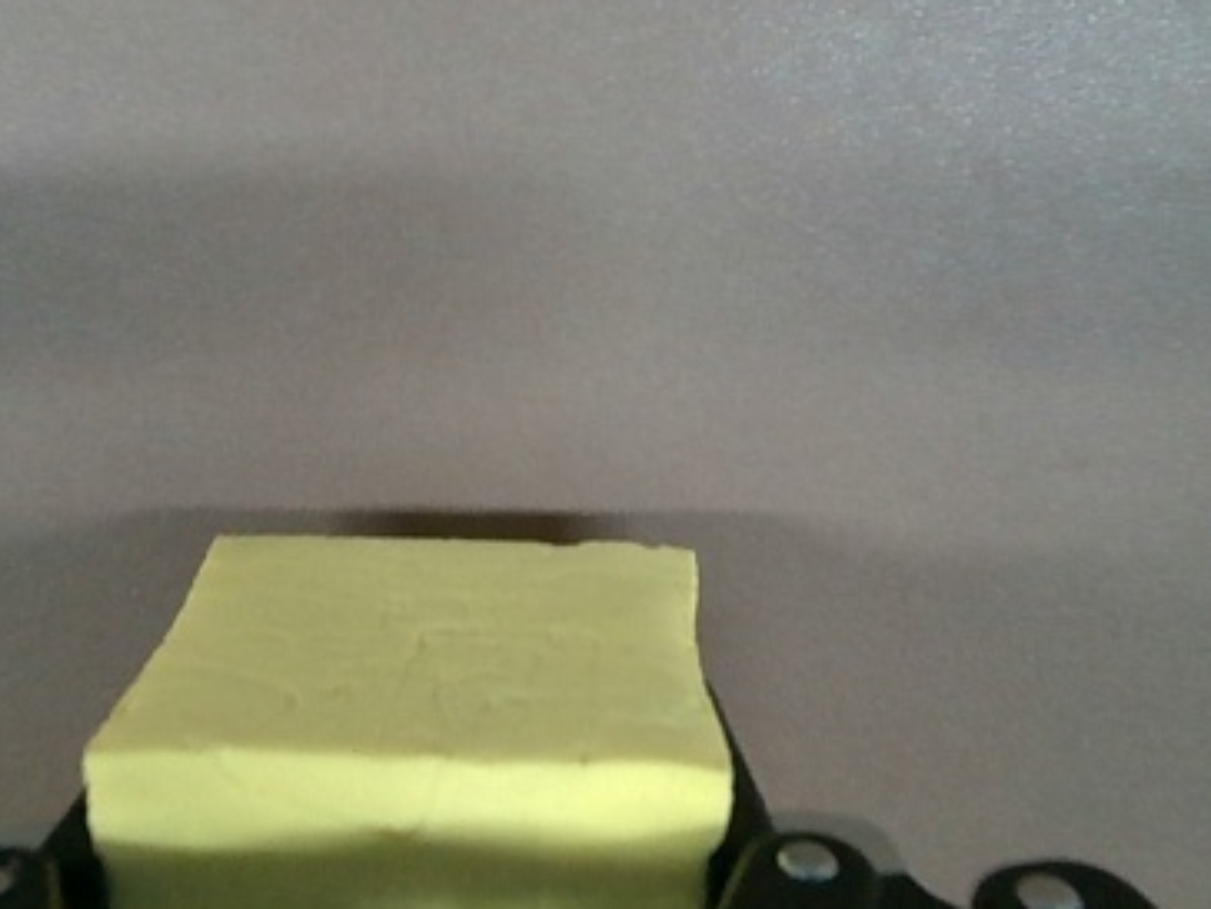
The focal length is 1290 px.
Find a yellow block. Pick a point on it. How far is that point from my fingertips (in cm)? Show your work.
Where the fingertips would meet: pixel (435, 734), depth ≈ 16.4 cm
Yellow block: pixel (414, 784), depth ≈ 10.9 cm
Ahead = object depth − fingertip depth = 10.9 − 16.4 = -5.5 cm
Right of the fingertips ≈ 0.2 cm
Down from the fingertips ≈ -1.6 cm
Distance = √(ahead² + right² + down²) = √((-5.5)² + 0.2² + (-1.6)²) = 5.7 cm
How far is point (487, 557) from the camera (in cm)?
15.4
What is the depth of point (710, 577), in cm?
19.4
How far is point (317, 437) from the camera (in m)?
0.192
